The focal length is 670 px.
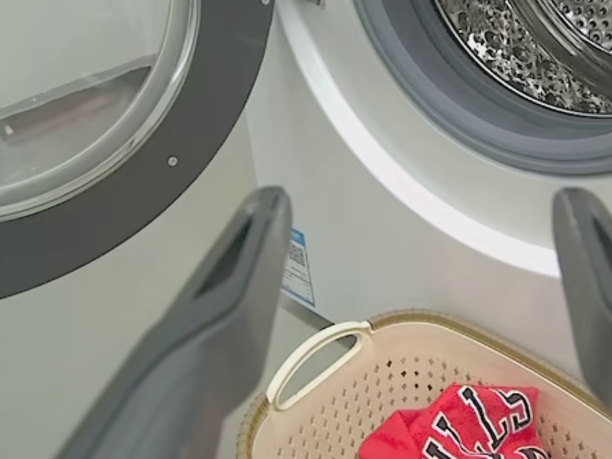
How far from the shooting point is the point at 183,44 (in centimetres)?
47.2

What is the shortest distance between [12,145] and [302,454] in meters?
0.315

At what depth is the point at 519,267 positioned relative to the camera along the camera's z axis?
0.487m

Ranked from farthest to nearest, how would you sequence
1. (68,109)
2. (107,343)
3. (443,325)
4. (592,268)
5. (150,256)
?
(150,256)
(107,343)
(443,325)
(68,109)
(592,268)

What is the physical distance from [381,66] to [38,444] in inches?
18.95

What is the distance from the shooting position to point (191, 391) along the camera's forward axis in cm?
7.7

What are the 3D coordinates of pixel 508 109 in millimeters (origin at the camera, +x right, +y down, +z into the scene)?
(152, -91, 487)

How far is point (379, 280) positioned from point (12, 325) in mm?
463

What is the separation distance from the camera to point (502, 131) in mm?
471

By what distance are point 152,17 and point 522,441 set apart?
0.403m

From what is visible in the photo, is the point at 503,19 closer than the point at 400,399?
Yes

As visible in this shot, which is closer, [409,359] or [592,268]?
[592,268]

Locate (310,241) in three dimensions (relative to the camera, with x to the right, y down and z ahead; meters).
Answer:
(0.005, 0.011, 0.675)

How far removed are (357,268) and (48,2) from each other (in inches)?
13.80

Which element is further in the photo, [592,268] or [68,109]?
[68,109]

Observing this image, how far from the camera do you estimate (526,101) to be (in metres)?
0.488

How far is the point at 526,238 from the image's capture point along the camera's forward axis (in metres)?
0.492

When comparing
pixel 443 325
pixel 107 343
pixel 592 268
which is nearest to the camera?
pixel 592 268

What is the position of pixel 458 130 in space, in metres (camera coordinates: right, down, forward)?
(0.114, -0.075, 0.492)

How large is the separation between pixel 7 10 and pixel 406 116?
282mm

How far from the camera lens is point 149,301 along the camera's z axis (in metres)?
0.837

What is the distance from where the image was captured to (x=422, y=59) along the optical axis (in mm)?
512

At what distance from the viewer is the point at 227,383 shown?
0.087 metres
